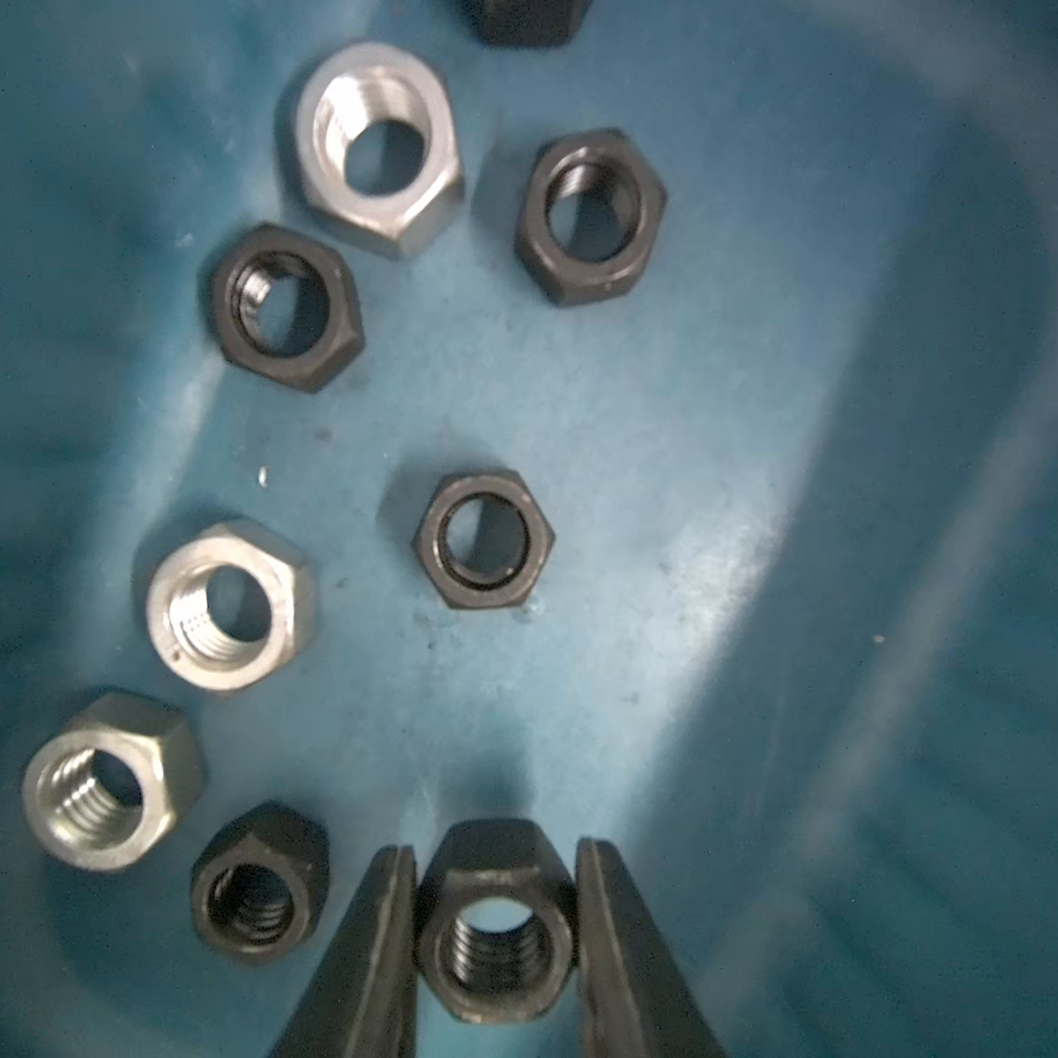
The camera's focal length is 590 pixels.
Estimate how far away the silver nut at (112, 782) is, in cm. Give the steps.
Real span ≈ 3.1 cm
Edge pixels: (43, 845), (183, 719)
Span in the image = √((183 − 43)² + (845 − 719)²) = 188 px
Distance = focal length × real span / span in the image = 590 × 3.1 / 188 = 9.7 cm
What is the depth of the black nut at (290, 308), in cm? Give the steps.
Real span ≈ 2.5 cm
Edge pixels: (212, 275), (364, 340)
Span in the image = √((364 − 212)² + (340 − 275)²) = 165 px
Distance = focal length × real span / span in the image = 590 × 2.5 / 165 = 8.9 cm
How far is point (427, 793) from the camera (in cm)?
10.8
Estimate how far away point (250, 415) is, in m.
0.098
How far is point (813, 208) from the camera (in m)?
0.097
